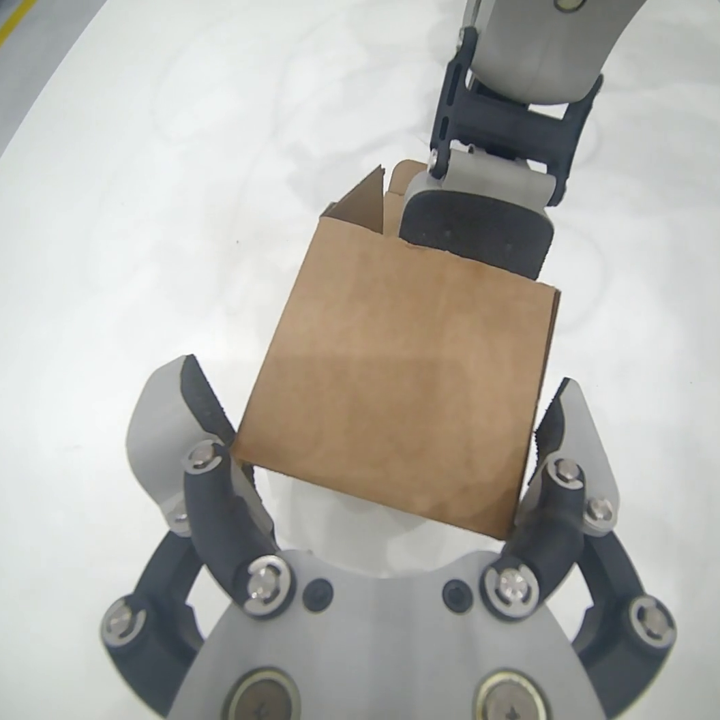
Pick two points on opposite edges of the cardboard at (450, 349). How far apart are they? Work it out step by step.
Actual size ~ 8.1 cm
Endpoints: (288, 299), (542, 377)
Size in the image = sqrt((542 - 288)**2 + (377 - 299)**2) = 266 px
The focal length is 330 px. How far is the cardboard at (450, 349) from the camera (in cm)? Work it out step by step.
Depth = focal length * actual size / size in the image = 330 * 8.1 / 266 = 10.0 cm
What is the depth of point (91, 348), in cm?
17.0
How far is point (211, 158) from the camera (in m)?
0.201
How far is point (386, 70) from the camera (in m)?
0.225
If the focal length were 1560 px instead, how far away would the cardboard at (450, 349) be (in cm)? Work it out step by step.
Depth = focal length * actual size / size in the image = 1560 * 8.1 / 266 = 47.5 cm
